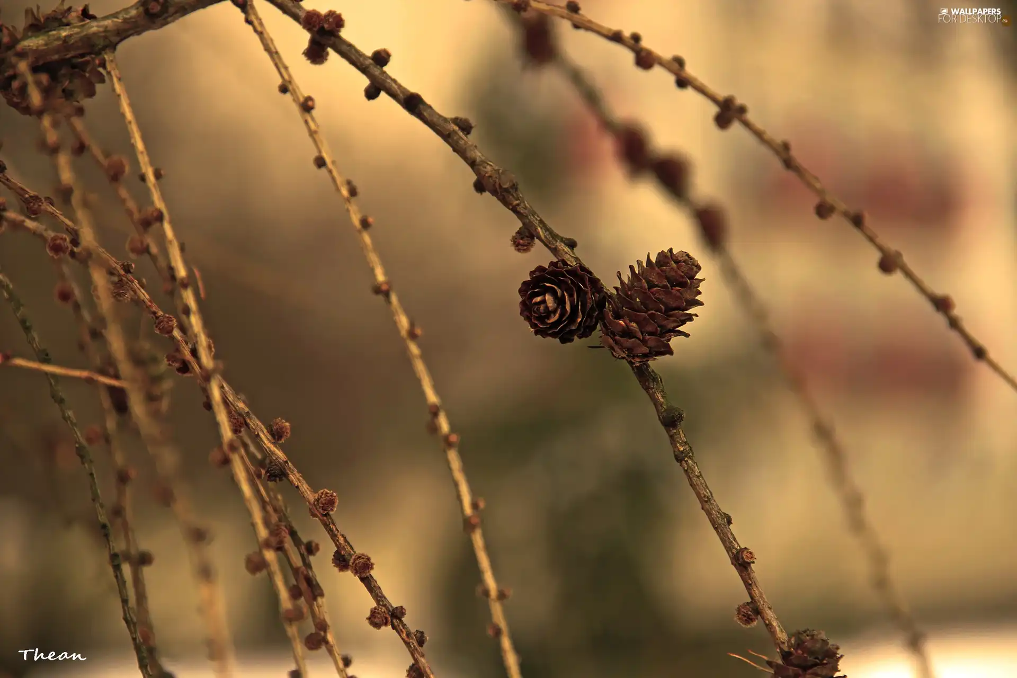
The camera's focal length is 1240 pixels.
Find the distance between the pine cone at 652,307 and the camera. In millimetres, please. ~296 mm
Whats the length of the pine cone at 652,307
In millimetres, please. ~30 mm
Tell me how wide the pine cone at 652,307 is. In millimetres, please. ~21 mm
